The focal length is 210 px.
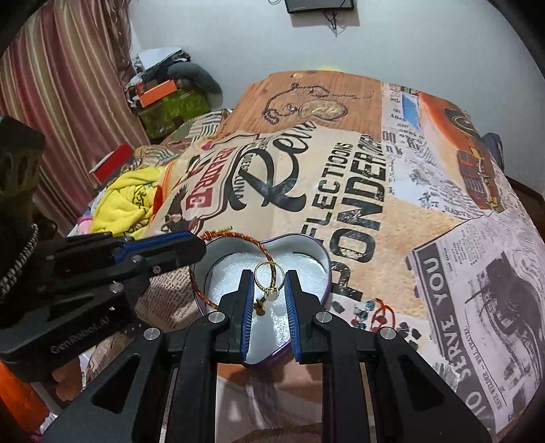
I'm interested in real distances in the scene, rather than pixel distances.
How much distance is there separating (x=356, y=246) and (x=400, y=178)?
10.5 centimetres

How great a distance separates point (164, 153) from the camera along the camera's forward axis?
823 mm

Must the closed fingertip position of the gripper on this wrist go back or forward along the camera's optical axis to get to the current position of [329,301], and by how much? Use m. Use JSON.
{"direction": "forward", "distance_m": 0.023}

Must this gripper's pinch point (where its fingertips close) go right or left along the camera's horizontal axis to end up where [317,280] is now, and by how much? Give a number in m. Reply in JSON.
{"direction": "right", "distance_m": 0.035}

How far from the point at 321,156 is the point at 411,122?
14.96 inches

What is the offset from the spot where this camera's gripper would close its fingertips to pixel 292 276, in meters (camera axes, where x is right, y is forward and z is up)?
(0.013, -0.020, 0.009)

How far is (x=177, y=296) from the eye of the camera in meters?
0.166

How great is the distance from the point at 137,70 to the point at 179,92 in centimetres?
78.1

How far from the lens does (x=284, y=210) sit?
8.42 inches

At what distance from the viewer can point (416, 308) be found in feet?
0.430

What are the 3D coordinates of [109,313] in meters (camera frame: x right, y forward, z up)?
(-0.065, 0.064, -0.036)

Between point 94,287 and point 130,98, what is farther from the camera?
point 130,98

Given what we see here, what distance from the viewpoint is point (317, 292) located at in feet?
0.437

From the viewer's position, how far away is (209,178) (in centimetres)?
26.7

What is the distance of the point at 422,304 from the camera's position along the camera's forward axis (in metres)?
0.131

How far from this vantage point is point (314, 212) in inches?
7.92

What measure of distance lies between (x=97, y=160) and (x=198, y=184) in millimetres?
1740

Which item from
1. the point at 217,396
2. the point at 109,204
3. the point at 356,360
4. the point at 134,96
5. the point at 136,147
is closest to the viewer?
the point at 356,360

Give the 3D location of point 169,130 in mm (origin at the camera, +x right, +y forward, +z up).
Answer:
(-740, 1375, 729)

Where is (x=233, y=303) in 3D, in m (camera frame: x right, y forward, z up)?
(-0.014, 0.088, -0.035)

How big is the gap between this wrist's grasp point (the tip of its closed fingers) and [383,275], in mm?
100

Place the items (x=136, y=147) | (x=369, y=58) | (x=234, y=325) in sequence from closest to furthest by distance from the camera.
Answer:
(x=234, y=325), (x=369, y=58), (x=136, y=147)

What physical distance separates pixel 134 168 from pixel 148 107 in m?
0.820

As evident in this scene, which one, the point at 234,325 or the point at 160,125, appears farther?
the point at 160,125

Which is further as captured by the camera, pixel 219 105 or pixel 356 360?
pixel 219 105

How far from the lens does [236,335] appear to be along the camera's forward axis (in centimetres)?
7.0

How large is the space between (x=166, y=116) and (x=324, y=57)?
1.165 metres
